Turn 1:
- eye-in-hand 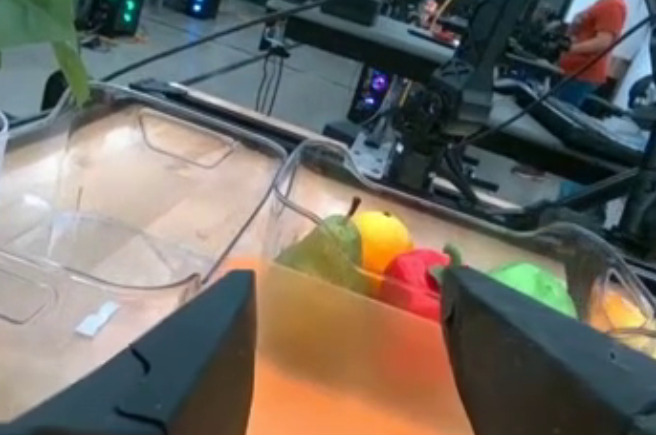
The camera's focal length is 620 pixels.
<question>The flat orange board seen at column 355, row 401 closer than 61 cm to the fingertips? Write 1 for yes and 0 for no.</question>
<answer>1</answer>
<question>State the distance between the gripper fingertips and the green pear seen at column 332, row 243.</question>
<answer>About 27.4 cm.</answer>
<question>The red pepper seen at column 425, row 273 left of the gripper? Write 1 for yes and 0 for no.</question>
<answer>0</answer>
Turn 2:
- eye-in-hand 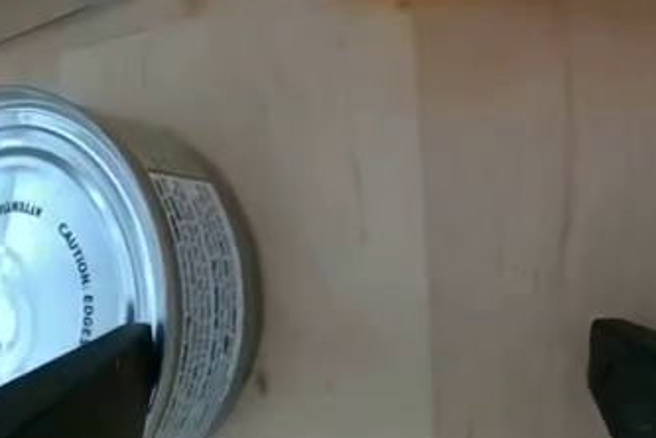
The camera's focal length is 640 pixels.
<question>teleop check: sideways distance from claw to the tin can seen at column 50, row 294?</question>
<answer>5.6 cm to the left.</answer>
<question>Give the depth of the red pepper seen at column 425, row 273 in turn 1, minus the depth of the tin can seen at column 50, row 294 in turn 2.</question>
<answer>28.3 cm.</answer>
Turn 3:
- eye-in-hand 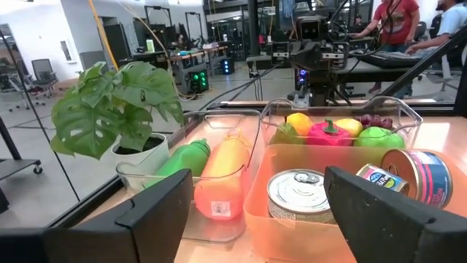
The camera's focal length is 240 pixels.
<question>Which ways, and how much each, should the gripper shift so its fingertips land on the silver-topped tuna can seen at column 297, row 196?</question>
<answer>6.1 cm to the right, then 10.6 cm down, then 13.6 cm forward.</answer>
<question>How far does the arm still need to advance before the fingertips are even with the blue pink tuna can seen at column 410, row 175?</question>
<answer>About 15.9 cm.</answer>
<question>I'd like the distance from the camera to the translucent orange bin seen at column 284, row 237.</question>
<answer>About 25.7 cm.</answer>
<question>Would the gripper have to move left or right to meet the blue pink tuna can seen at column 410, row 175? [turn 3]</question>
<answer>Right.</answer>
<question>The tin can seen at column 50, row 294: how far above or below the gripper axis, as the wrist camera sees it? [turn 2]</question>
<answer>0.6 cm up.</answer>
